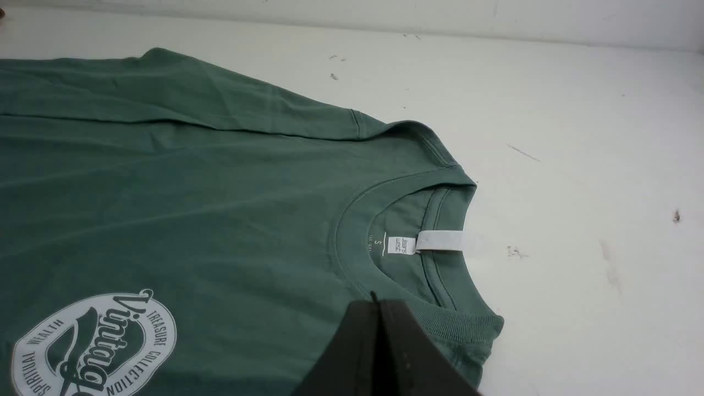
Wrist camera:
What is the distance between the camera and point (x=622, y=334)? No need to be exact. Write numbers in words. Twenty-nine centimetres
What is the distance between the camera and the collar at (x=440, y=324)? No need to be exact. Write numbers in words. Twenty-eight centimetres
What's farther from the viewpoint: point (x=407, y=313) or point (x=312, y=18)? Point (x=312, y=18)
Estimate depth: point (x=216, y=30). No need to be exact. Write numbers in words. Seventy-three centimetres
